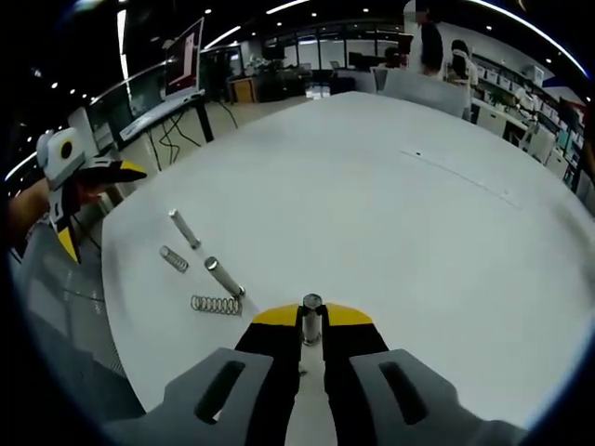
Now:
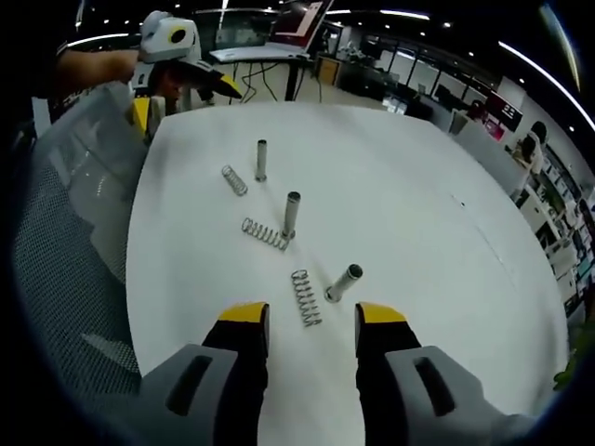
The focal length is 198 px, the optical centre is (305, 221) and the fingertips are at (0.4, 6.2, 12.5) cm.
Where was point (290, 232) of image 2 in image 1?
[238, 292]
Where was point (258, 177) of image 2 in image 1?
[193, 244]
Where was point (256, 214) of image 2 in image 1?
[202, 285]
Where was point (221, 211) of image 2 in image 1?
[173, 294]
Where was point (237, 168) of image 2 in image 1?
[172, 244]
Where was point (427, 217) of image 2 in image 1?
[384, 191]
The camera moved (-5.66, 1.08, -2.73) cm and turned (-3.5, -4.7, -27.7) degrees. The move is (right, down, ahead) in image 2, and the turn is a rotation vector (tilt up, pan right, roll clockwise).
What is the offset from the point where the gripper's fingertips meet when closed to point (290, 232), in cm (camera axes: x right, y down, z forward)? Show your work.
Same point in image 1: (238, 292)
Lens distortion: too large to triangulate
Depth by eye ≈ 20.4 cm
Right of the camera = (x - centre x) × depth / focal length = (290 - 305) × 20.4 / 198 = -1.5 cm
Down from the camera = (y - centre y) × depth / focal length = (232 - 221) × 20.4 / 198 = 1.1 cm
From the fingertips = (right, down, depth) - fingertips = (-1.5, 1.1, 20.4) - (0.4, 6.2, 12.5) = (-1.9, -5.1, 7.9) cm
Between the fingers? no
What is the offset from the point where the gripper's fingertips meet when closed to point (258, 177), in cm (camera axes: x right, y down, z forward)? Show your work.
Same point in image 1: (193, 244)
Lens distortion: too large to triangulate
Depth by eye ≈ 25.8 cm
Right of the camera ≈ -6.2 cm
Down from the camera ≈ -6.0 cm
From the fingertips = (right, down, depth) - fingertips = (-6.2, -6.0, 25.8) - (0.4, 6.2, 12.5) = (-6.6, -12.2, 13.3) cm
Between the fingers? no
